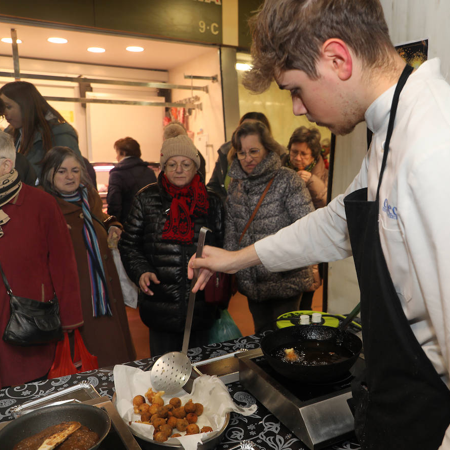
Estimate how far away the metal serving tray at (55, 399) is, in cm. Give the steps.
Endpoints: (10, 410), (94, 389)
Physical size: about 25.2 cm
Size in pixels = sqrt((94 - 10)^2 + (410 - 389)^2) = 87 px
Focal length: about 440 px
Depth = focal length * physical size / size in pixels = 440 * 25.2 / 87 = 127.4 cm
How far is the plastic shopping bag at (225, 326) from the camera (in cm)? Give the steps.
Endpoints: (224, 309), (224, 342)
Physical size: about 18.9 cm
Size in pixels = 342 - 309 = 33 px
Depth = focal length * physical size / size in pixels = 440 * 18.9 / 33 = 252.0 cm
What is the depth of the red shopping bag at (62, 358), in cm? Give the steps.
Endpoints: (65, 332), (65, 375)
Physical size: about 20.0 cm
Size in pixels = 375 - 332 = 43 px
Depth = focal length * physical size / size in pixels = 440 * 20.0 / 43 = 204.7 cm
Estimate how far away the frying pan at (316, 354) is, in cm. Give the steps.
Endpoints: (260, 349), (361, 349)
Physical size: about 30.3 cm
Size in pixels = 361 - 260 = 101 px
Depth = focal length * physical size / size in pixels = 440 * 30.3 / 101 = 132.0 cm
